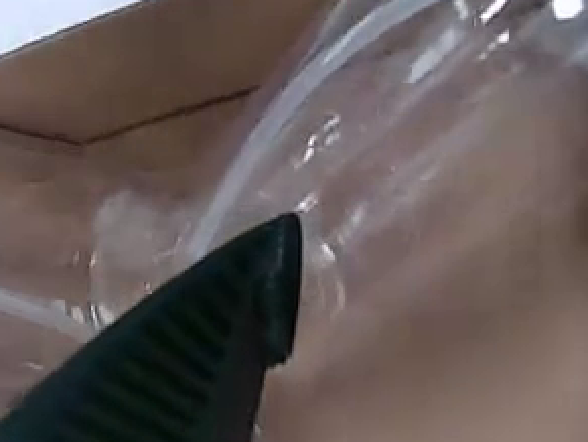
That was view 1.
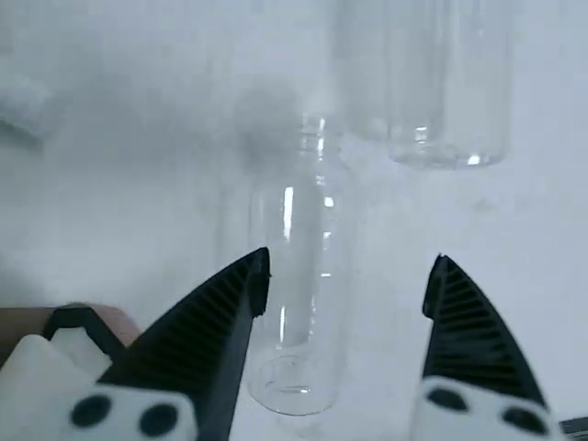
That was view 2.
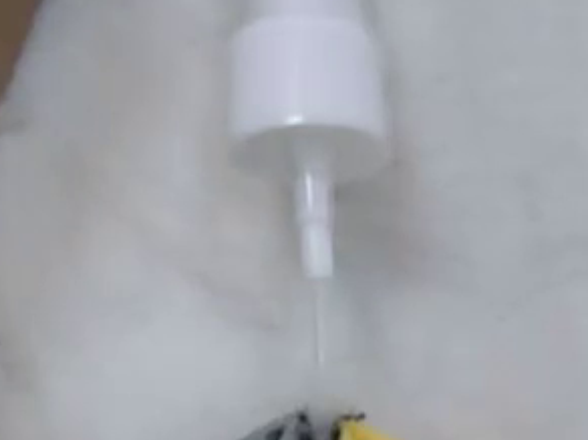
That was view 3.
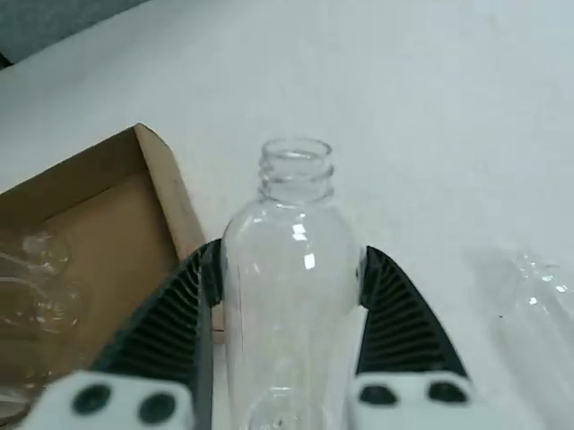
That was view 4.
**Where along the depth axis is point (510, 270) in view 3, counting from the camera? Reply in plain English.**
The scene depth at point (510, 270) in view 3 is 5.8 inches.

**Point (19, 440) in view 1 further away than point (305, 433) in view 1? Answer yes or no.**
no

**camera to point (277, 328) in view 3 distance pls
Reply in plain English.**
Looking through the camera, point (277, 328) in view 3 is about 6.2 inches away.

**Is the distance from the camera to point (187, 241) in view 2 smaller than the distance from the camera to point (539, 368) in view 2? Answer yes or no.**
yes

